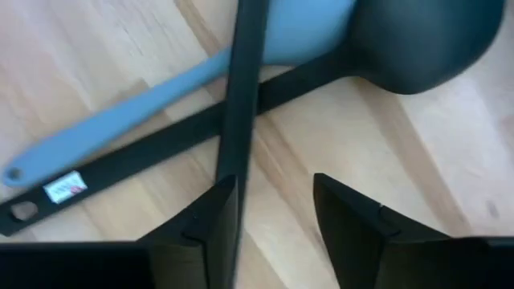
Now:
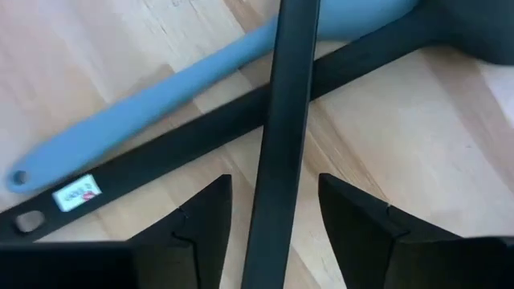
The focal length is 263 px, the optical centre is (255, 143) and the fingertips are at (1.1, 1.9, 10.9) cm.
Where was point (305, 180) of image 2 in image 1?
[256, 178]
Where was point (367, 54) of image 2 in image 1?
[302, 80]
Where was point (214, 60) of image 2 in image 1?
[182, 79]
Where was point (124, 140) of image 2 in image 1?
[107, 143]
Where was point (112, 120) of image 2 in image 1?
[96, 126]
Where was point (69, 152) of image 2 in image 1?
[58, 153]
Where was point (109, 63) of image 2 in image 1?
[93, 77]
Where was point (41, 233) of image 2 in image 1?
[33, 220]
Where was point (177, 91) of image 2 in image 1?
[153, 102]
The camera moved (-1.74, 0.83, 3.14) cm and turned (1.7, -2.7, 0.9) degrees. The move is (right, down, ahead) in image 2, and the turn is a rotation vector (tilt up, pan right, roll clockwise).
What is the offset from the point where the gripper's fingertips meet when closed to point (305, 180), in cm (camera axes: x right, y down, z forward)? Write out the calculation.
In image 1: (256, 178)
Lens distortion: small
With the camera's turn undone = (256, 178) rotated by (-1.7, 2.7, -0.9) degrees = (269, 186)
Disparity in x = 269 − 305 = -36 px
Pixels from centre = 269 − 255 = 14 px
Depth = (focal length × move right − pixels from centre × move ahead) ÷ disparity = (263 × (-1.74) − 14 × 3.14) ÷ (-36) = (-457.62 − 43.96) ÷ (-36) = -501.58 ÷ (-36) = 13.9 cm
Right of the camera = (x − centre x) × depth ÷ focal length = (305 − 255) × 13.9 ÷ 263 = 2.6 cm
Down from the camera = (y − centre y) × depth ÷ focal length = (180 − 143) × 13.9 ÷ 263 = 2.0 cm
Offset = (right, down, depth) − fingertips = (2.6, 2.0, 13.9) − (1.1, 1.9, 10.9) = (1.5, 0.1, 3.0) cm
Between the fingers? no
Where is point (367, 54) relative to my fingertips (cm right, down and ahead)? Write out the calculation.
In image 1: (302, 80)
Lens distortion: small
With the camera's turn undone = (302, 80) rotated by (-1.7, 2.7, -0.9) degrees = (314, 87)
Disparity in x = 314 − 367 = -53 px
Pixels from centre = 314 − 255 = 59 px
Depth = (focal length × move right − pixels from centre × move ahead) ÷ disparity = (263 × (-1.74) − 59 × 3.14) ÷ (-53) = (-457.62 − 185.26) ÷ (-53) = -642.88 ÷ (-53) = 12.1 cm
Right of the camera = (x − centre x) × depth ÷ focal length = (367 − 255) × 12.1 ÷ 263 = 5.2 cm
Down from the camera = (y − centre y) × depth ÷ focal length = (54 − 143) × 12.1 ÷ 263 = -4.1 cm
Offset = (right, down, depth) − fingertips = (5.2, -4.1, 12.1) − (1.1, 1.9, 10.9) = (4.1, -6.0, 1.2) cm
Between the fingers? no
